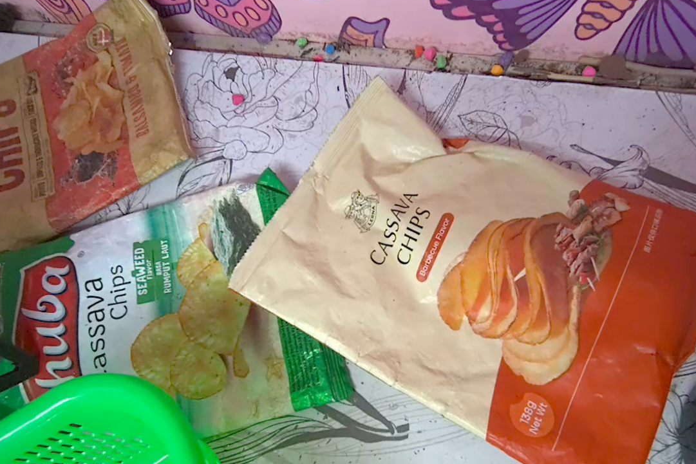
### In a per-half count of items, which half's total, left or right, does the tan bag located at (37, 142) add to?
left

### Of right or left, which half of the picture contains the part of the cream-and-orange bag located at (505, 284)?
right

